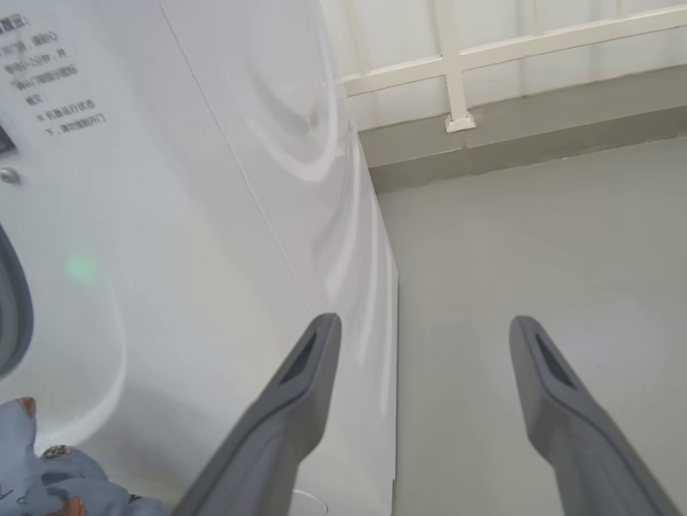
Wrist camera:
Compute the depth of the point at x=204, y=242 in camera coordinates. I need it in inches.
I'd estimate 8.5 inches.
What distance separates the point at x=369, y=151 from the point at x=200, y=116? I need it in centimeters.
Just about 82.0 centimeters.
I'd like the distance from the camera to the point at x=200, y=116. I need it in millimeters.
About 214 millimeters.
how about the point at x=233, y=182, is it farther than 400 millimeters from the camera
no
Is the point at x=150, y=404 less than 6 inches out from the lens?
no
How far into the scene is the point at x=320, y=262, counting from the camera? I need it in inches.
13.5 inches from the camera.
